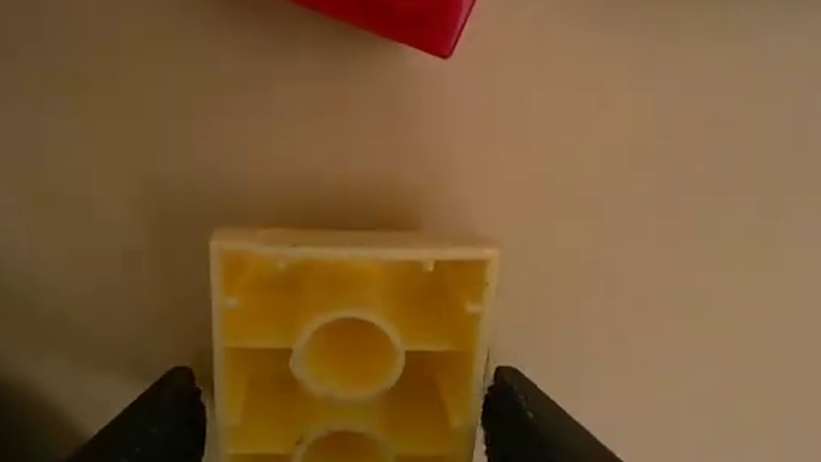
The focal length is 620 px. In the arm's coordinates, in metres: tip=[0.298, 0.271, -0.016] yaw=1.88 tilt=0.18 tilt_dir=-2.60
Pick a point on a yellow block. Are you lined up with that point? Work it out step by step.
Yellow block: at (348, 400)
Going straight down, the gripper lands at: (340, 402)
Error right in the image ≈ 0.001 m
Error up in the image ≈ 0.007 m
Image right, in the arm's axes = (cos(yaw), sin(yaw)) = (cos(1.88), sin(1.88)) = (-0.304, 0.953)
Image up, in the arm's axes = (-sin(yaw), cos(yaw)) = (-0.953, -0.304)
Move = error right · image right + error up · image up = 0.001 · (-0.304, 0.953) + 0.007 · (-0.953, -0.304) = (-0.007, -0.001) m
Target = tip + move = (0.298, 0.271) + (-0.007, -0.001) = (0.291, 0.270) m
Length of the move = √((-0.007)² + (-0.001)²) = 0.007 m
Lined up (within 0.02 m)? 0.007 < 0.02, so yes
